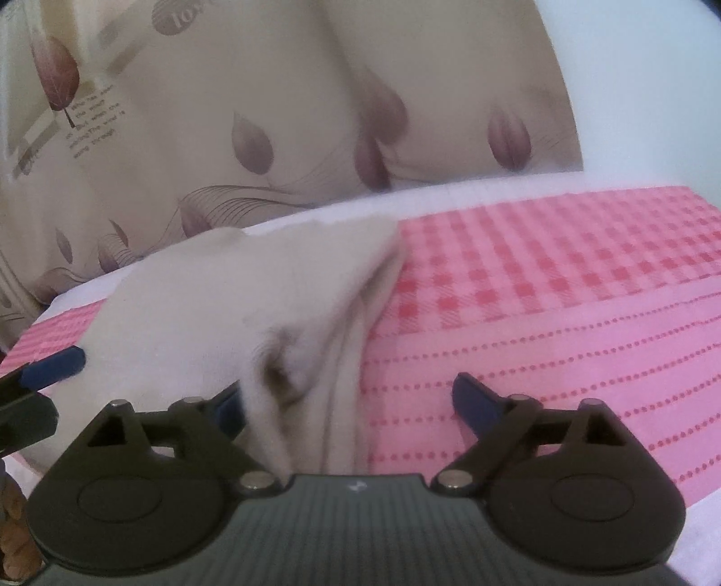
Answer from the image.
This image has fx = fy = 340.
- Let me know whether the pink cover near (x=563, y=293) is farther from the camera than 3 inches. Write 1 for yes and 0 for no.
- 1
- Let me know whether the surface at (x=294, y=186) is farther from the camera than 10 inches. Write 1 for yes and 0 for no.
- 1
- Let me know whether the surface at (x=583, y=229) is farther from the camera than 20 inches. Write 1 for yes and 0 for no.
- 0
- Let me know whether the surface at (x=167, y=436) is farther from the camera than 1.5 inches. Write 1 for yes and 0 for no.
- 1
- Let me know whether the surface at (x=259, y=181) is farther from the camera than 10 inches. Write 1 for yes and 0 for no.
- 1
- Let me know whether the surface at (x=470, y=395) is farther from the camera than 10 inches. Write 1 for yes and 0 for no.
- 0
